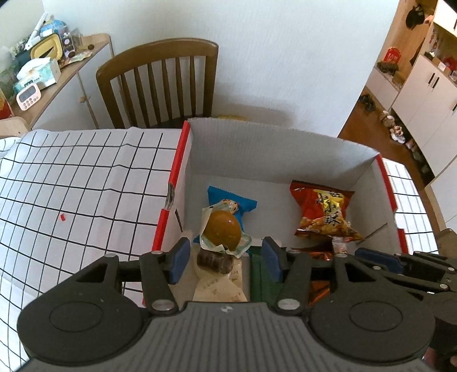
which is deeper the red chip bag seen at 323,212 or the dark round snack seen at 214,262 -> The red chip bag
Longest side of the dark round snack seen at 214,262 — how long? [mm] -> 39 millimeters
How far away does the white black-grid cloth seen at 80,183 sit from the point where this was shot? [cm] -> 30.9 centimeters
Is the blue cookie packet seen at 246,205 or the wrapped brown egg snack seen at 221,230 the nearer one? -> The wrapped brown egg snack
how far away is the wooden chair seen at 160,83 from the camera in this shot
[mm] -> 745 millimeters
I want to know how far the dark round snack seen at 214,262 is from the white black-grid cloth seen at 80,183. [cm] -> 27.4 centimeters
